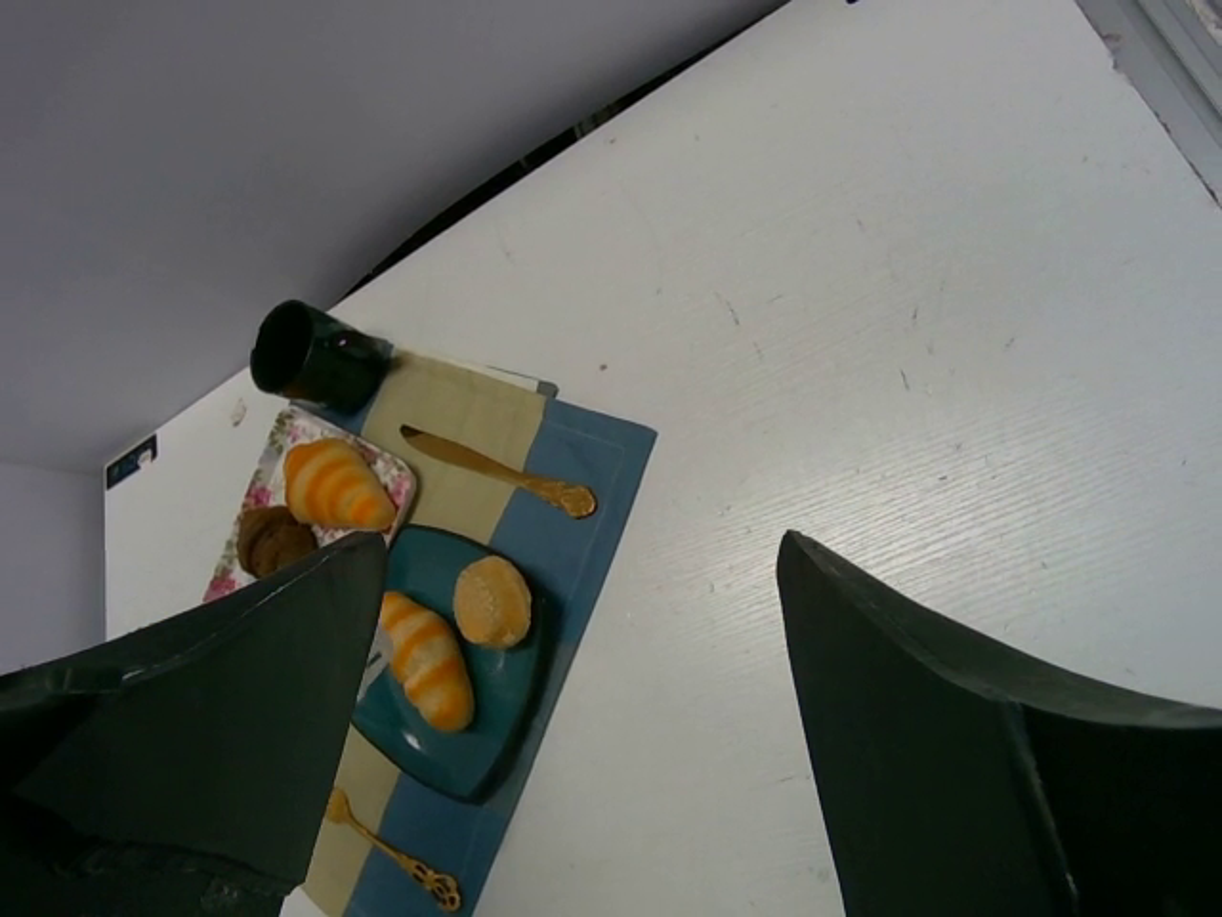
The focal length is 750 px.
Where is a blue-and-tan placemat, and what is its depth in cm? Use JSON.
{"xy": [531, 430], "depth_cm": 61.8}
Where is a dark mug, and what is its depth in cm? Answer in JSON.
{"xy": [312, 358], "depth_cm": 65.7}
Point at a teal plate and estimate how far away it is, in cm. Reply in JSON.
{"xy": [464, 763], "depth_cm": 56.3}
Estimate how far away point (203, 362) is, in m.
0.83
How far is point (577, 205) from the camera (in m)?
0.65
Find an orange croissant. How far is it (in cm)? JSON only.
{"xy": [333, 488], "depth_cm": 66.3}
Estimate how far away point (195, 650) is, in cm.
8.6
